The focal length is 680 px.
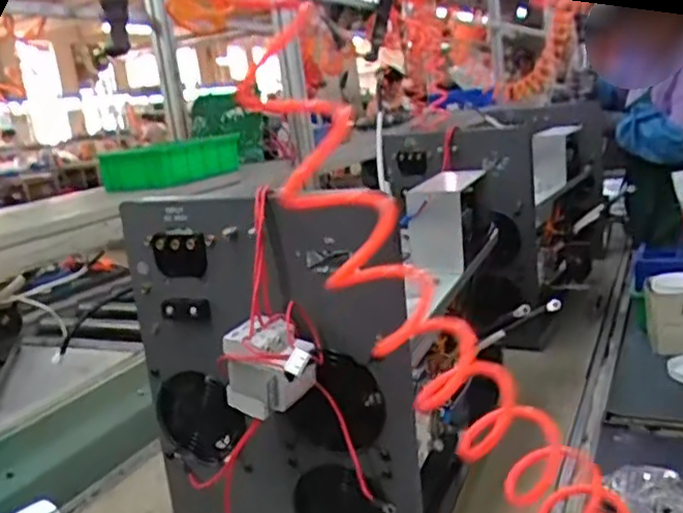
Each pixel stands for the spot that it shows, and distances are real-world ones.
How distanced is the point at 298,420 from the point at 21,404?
0.981m

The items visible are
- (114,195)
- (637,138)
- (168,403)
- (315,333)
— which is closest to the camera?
(315,333)

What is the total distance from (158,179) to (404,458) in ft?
2.624

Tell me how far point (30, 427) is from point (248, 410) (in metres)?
0.847

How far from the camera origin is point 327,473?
720 millimetres

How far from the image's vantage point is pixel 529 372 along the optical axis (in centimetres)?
119.2

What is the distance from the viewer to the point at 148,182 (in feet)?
4.258

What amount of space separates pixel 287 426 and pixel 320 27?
7.063 ft

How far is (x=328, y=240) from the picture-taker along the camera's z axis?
64.5 centimetres

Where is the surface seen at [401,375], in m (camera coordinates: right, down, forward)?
(0.061, 0.121, 0.689)

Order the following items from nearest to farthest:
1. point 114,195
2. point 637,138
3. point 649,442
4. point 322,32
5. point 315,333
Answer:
point 315,333 → point 649,442 → point 114,195 → point 637,138 → point 322,32

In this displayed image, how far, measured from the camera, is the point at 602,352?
4.047 feet

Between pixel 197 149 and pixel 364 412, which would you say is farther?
pixel 197 149

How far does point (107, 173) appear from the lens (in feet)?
4.299

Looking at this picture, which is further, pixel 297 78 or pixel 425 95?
pixel 425 95

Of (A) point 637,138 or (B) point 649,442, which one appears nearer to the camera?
(B) point 649,442

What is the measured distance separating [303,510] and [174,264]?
0.301 meters

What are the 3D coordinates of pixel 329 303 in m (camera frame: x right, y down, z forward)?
(-0.012, 0.044, 0.642)

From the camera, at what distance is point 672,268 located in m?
1.201

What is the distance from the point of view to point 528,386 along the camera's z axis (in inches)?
46.62

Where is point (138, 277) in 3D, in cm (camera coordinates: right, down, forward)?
(-22.1, 2.3, 74.4)

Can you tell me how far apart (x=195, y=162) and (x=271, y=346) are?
815 millimetres

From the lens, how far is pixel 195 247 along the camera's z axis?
701 mm
